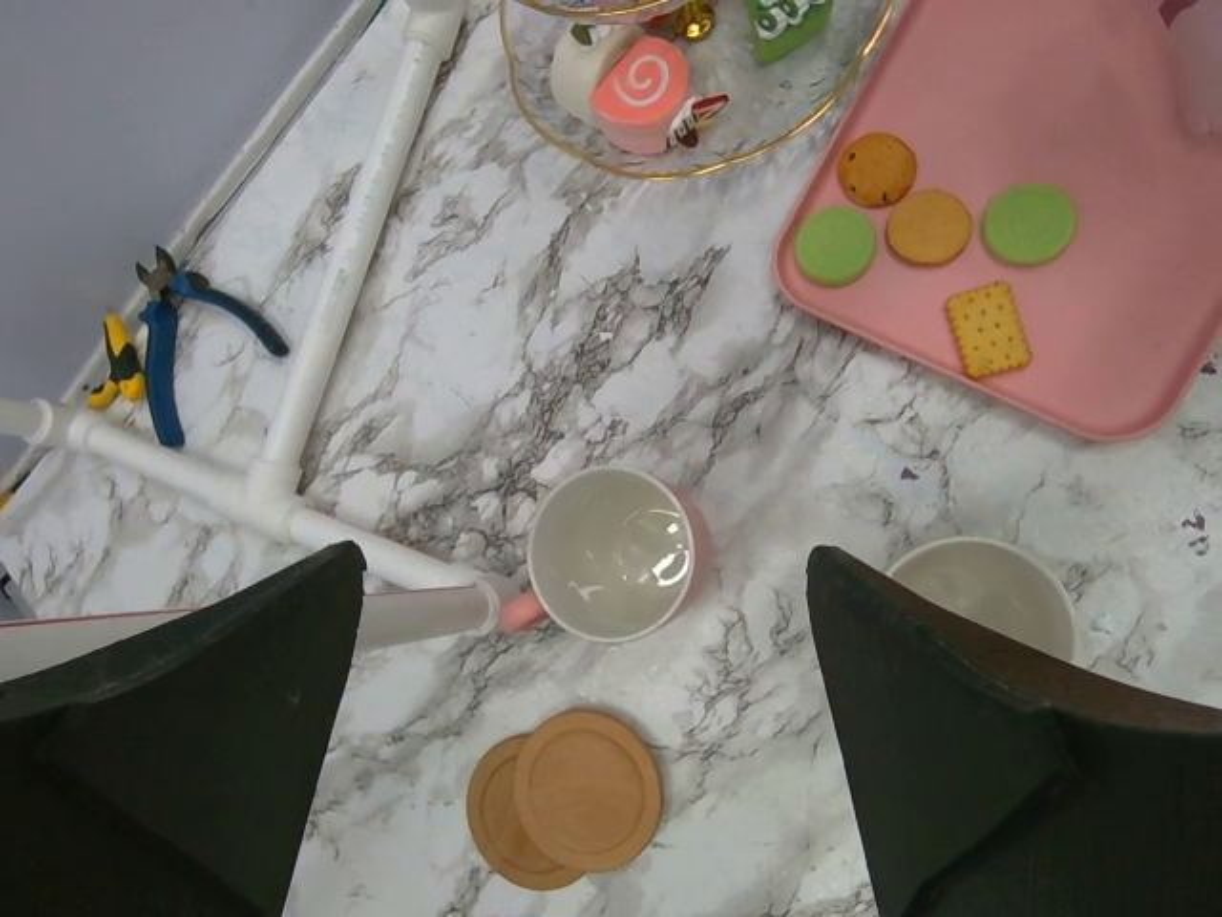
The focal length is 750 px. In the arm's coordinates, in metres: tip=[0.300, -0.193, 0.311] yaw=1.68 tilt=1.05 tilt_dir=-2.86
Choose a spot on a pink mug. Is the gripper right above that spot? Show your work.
Pink mug: at (621, 543)
Going straight down, the gripper lands at: (751, 573)
Gap right in the picture ≈ -0.073 m
Gap up in the picture ≈ 0.018 m
Picture right, in the arm's axes = (cos(yaw), sin(yaw)) = (cos(1.68), sin(1.68)) = (-0.109, 0.994)
Picture up, in the arm's axes = (-sin(yaw), cos(yaw)) = (-0.994, -0.109)
Move = gap right × picture right + gap up × picture up = -0.073 × (-0.109, 0.994) + 0.018 × (-0.994, -0.109) = (-0.010, -0.075) m
New position = tip + move = (0.300, -0.193) + (-0.010, -0.075) = (0.290, -0.268) m
Length of the move = √((-0.010)² + (-0.075)²) = 0.076 m
Lined up (within 0.02 m)? 0.076 ≥ 0.02, so no
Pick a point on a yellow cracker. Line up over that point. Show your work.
Yellow cracker: at (986, 323)
Going straight down, the gripper lands at: (751, 573)
Gap right in the picture ≈ 0.130 m
Gap up in the picture ≈ 0.131 m
Picture right, in the arm's axes = (cos(yaw), sin(yaw)) = (cos(1.68), sin(1.68)) = (-0.109, 0.994)
Picture up, in the arm's axes = (-sin(yaw), cos(yaw)) = (-0.994, -0.109)
Move = gap right × picture right + gap up × picture up = 0.130 × (-0.109, 0.994) + 0.131 × (-0.994, -0.109) = (-0.144, 0.115) m
New position = tip + move = (0.300, -0.193) + (-0.144, 0.115) = (0.156, -0.078) m
Length of the move = √((-0.144)² + 0.115²) = 0.184 m
Lined up to begin with (within 0.02 m)? 0.184 ≥ 0.02, so no
